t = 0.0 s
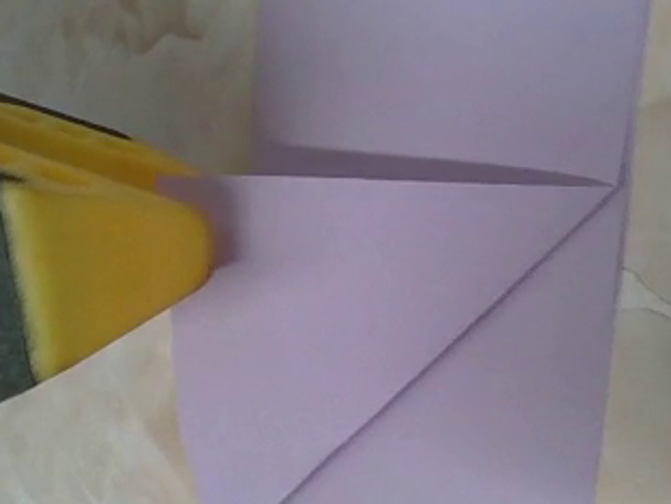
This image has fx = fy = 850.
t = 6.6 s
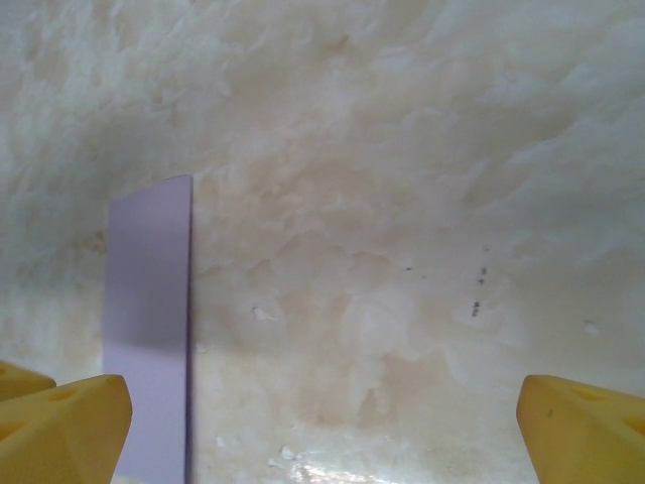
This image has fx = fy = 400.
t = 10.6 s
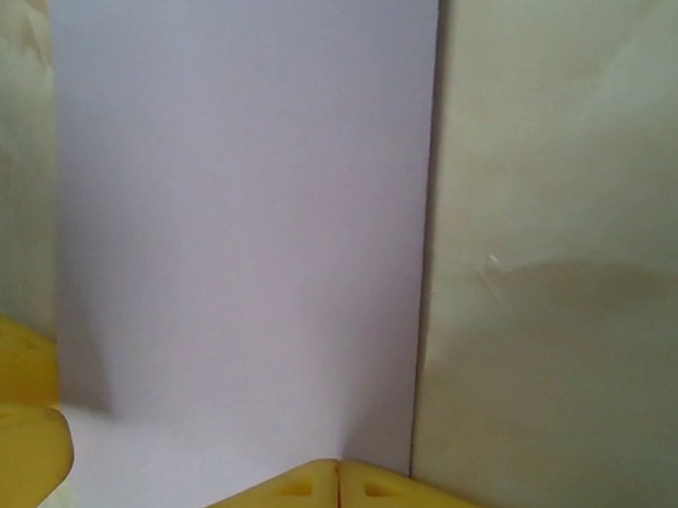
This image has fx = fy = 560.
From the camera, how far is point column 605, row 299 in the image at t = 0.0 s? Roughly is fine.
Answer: Close to 5 inches.
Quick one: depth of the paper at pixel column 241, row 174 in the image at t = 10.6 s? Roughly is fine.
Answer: About 4 inches from the camera.
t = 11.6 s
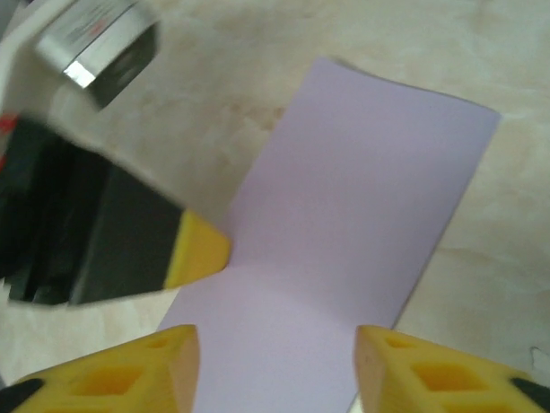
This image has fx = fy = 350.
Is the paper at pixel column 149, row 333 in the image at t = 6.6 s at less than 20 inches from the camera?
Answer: yes
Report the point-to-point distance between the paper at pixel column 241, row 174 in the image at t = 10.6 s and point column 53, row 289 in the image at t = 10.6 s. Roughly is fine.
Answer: The distance is about 3 inches.
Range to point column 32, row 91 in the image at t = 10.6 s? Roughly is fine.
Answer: I'd estimate 5 inches.
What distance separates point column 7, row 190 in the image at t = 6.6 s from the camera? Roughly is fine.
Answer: Approximately 16 inches.
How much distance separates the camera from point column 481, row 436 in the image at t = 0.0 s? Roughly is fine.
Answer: About 6 inches.
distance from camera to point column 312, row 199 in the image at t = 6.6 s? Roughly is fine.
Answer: It's about 8 inches away.
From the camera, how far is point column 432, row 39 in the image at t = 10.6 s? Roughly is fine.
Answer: Point column 432, row 39 in the image at t = 10.6 s sits about 3 inches away.
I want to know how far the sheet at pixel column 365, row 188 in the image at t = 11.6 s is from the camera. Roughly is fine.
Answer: 7 inches or so.
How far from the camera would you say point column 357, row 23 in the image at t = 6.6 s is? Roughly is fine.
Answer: Close to 8 inches.
